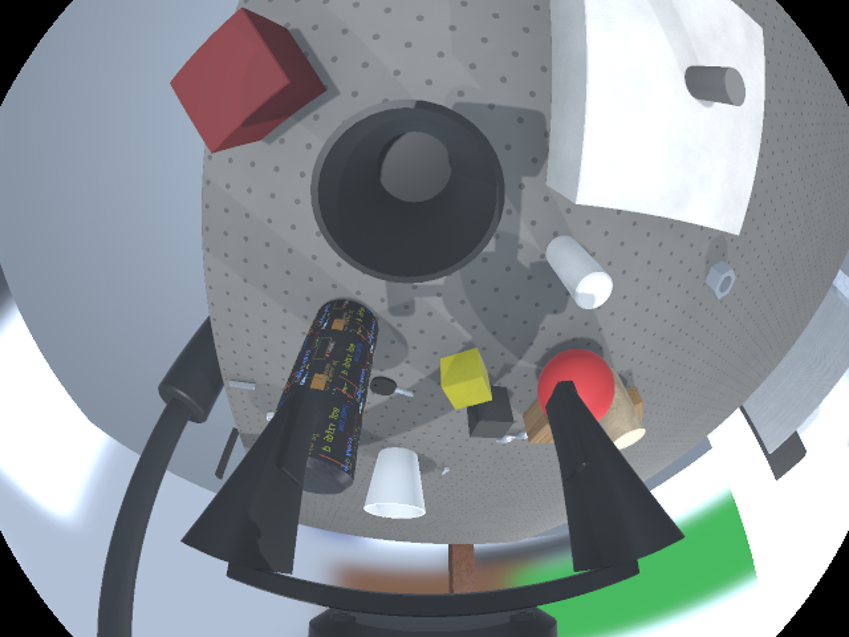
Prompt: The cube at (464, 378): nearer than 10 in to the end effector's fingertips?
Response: Yes.

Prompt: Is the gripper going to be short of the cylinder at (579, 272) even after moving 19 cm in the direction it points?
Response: No.

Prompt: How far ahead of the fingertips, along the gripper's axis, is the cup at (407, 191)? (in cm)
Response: Around 12.2 cm.

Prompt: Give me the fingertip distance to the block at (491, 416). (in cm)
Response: Around 18.0 cm.

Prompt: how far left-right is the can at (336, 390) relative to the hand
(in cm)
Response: Left: 5.2 cm.

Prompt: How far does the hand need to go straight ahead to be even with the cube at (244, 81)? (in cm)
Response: Around 7.5 cm.

